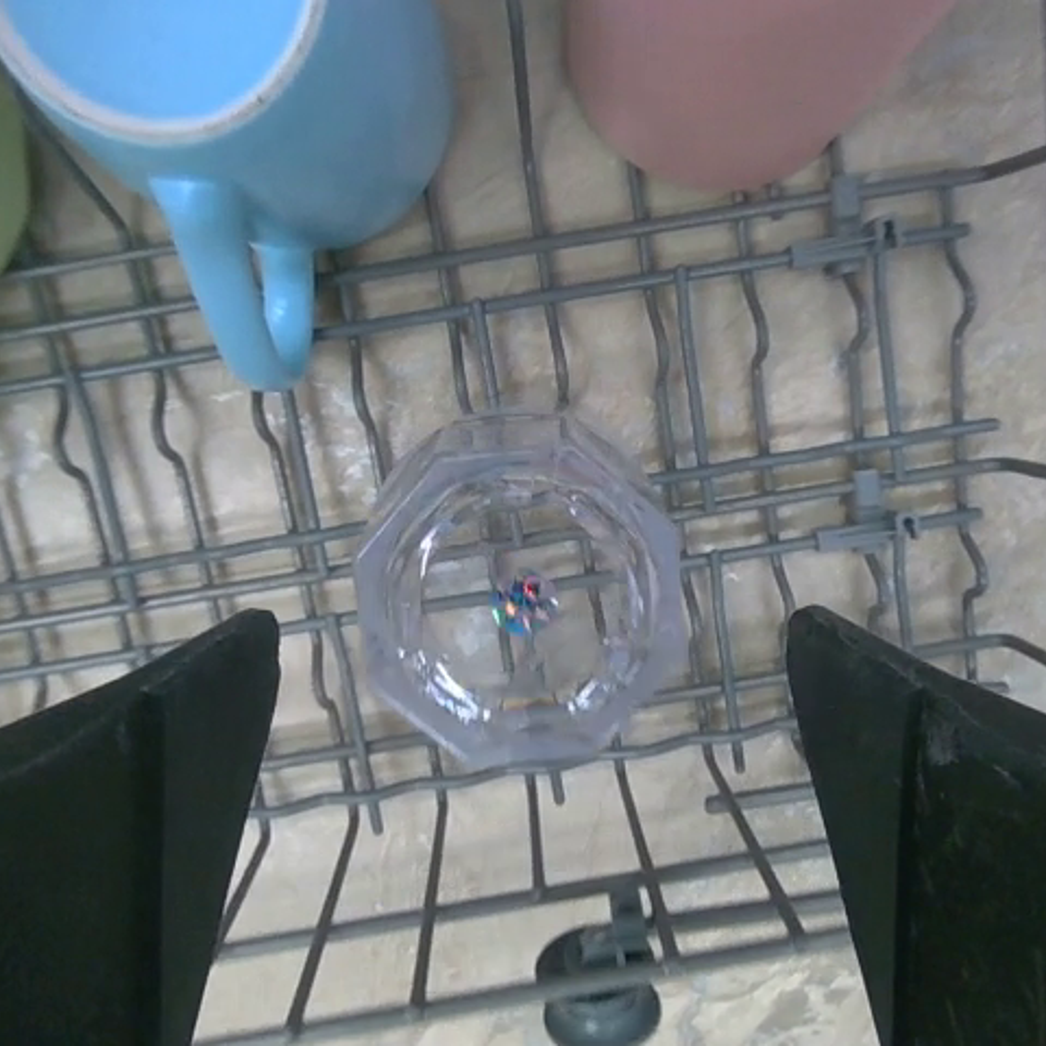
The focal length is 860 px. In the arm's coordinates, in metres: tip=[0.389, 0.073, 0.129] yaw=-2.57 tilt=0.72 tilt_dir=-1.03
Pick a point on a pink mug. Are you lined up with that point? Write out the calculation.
Pink mug: at (713, 92)
Where the gripper would land if it went straight down: (529, 599)
Offset right in the image: about 0.040 m
Offset up in the image: about 0.104 m
Image right, in the arm's axes = (cos(yaw), sin(yaw)) = (cos(-2.57), sin(-2.57)) = (-0.841, -0.541)
Image up, in the arm's axes = (-sin(yaw), cos(yaw)) = (0.541, -0.841)
Move = offset right * image right + offset up * image up = 0.040 * (-0.841, -0.541) + 0.104 * (0.541, -0.841) = (0.023, -0.109) m
Goal = tip + move = (0.389, 0.073) + (0.023, -0.109) = (0.412, -0.036) m
Distance to move = sqrt(0.023^2 + (-0.109)^2) = 0.111 m
Lined up (within 0.02 m)? 0.111 >= 0.02, so no
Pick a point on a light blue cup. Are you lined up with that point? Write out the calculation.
Light blue cup: at (284, 125)
Where the gripper would land if it went straight down: (529, 599)
Offset right in the image: about -0.041 m
Offset up in the image: about 0.086 m
Image right, in the arm's axes = (cos(yaw), sin(yaw)) = (cos(-2.57), sin(-2.57)) = (-0.841, -0.541)
Image up, in the arm's axes = (-sin(yaw), cos(yaw)) = (0.541, -0.841)
Move = offset right * image right + offset up * image up = -0.041 * (-0.841, -0.541) + 0.086 * (0.541, -0.841) = (0.081, -0.050) m
Goal = tip + move = (0.389, 0.073) + (0.081, -0.050) = (0.470, 0.023) m
Distance to move = sqrt(0.081^2 + (-0.050)^2) = 0.095 m
Lined up (within 0.02 m)? 0.095 >= 0.02, so no
